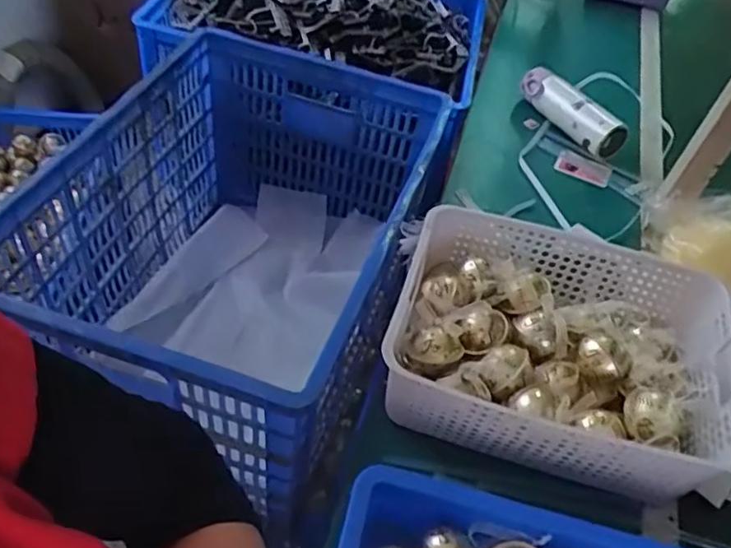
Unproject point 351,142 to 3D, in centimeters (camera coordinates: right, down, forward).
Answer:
(-2.7, -24.0, 114.5)

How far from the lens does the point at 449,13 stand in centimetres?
133.5

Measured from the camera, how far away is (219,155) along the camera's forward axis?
1233mm

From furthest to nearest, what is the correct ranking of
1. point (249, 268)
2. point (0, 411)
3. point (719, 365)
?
point (249, 268), point (719, 365), point (0, 411)

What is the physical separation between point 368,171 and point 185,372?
0.658 metres

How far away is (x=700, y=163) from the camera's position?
2.762 ft

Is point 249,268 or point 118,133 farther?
point 249,268

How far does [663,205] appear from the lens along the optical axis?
2.902 ft

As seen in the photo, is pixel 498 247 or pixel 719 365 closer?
pixel 719 365

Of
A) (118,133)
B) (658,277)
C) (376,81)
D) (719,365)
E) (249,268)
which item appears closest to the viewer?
(719,365)

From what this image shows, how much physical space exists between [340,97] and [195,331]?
1.662 feet

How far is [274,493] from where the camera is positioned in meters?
0.806

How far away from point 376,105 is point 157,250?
0.477 meters

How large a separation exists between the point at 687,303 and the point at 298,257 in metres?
0.715

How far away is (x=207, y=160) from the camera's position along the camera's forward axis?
1.211 meters

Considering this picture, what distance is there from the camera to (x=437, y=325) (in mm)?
664

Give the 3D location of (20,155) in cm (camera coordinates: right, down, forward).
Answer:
(-77.9, -26.9, 138.7)

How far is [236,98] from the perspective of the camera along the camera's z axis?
1.175 metres

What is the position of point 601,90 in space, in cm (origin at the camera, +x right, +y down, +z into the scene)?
(42.7, -33.3, 115.2)

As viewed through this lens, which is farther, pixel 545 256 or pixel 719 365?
pixel 545 256

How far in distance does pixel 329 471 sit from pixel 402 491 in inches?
20.04

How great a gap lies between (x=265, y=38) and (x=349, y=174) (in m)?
0.290

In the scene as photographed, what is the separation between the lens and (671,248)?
856 millimetres
